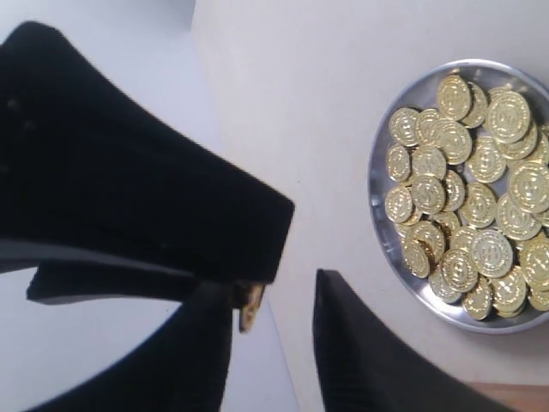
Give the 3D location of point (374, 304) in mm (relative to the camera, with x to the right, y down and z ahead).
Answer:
(106, 122, 443)

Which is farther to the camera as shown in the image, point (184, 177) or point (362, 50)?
point (362, 50)

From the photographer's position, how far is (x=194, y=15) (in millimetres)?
963

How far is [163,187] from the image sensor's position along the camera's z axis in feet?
0.301

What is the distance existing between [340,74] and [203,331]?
0.418 m

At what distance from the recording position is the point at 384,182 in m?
0.400

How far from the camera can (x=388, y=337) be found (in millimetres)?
82

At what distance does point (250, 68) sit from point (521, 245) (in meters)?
0.508

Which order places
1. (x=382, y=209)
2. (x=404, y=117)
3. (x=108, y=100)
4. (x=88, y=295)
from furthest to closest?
(x=382, y=209) > (x=404, y=117) > (x=88, y=295) > (x=108, y=100)

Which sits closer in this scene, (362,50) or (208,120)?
(362,50)

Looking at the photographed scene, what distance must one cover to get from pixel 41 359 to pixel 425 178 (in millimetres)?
518

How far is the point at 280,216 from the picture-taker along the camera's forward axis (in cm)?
10.3

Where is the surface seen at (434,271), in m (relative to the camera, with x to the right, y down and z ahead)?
(0.134, 0.070, 0.352)

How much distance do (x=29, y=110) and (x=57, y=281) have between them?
71 mm

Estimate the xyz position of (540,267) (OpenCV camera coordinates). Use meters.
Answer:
(0.168, 0.050, 0.268)

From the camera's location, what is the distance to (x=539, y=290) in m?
0.265

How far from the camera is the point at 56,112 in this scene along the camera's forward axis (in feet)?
0.275

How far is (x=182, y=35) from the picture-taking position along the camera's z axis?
97.0 cm

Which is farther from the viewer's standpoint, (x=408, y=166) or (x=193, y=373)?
(x=408, y=166)

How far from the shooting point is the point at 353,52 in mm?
439

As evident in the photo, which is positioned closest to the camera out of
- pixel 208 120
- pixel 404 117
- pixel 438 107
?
pixel 438 107

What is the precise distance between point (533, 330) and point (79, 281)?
0.289 m
